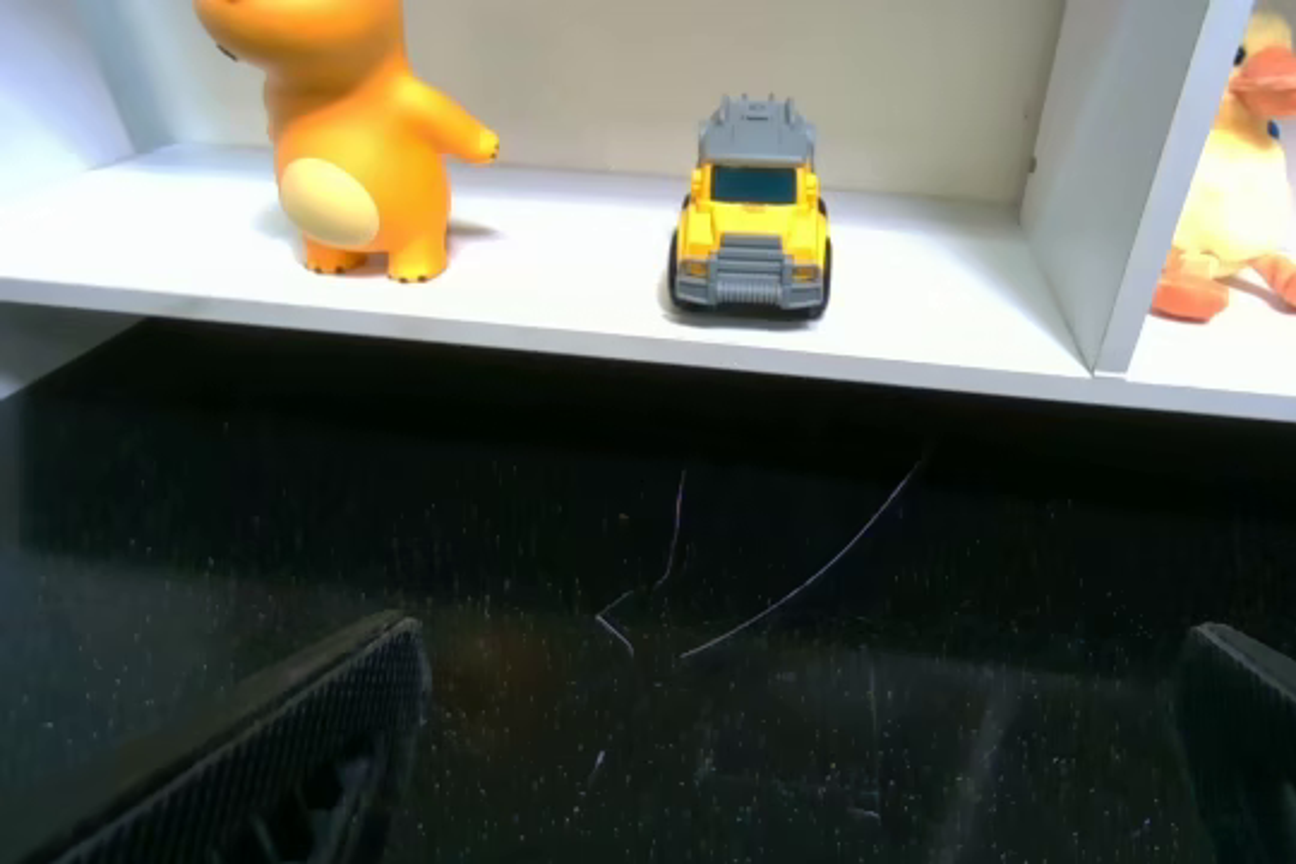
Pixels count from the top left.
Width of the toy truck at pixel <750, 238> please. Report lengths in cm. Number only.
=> 5.3
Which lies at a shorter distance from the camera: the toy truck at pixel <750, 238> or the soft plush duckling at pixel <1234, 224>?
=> toy truck
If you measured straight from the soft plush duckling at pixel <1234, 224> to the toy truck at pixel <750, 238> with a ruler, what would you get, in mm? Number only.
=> 214
